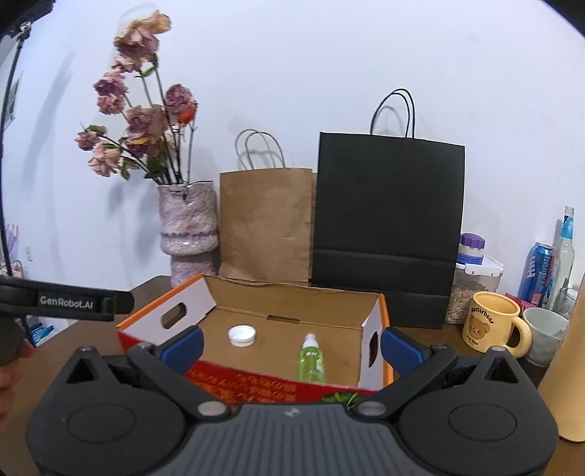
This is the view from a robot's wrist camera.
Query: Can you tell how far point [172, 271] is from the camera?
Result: 0.574 metres
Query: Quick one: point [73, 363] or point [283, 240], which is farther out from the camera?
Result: point [283, 240]
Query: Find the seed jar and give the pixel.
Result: [474, 282]
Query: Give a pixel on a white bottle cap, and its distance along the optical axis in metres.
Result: [242, 335], 0.404 metres
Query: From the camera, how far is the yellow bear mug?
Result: 0.343 metres
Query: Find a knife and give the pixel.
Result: no knife in this image
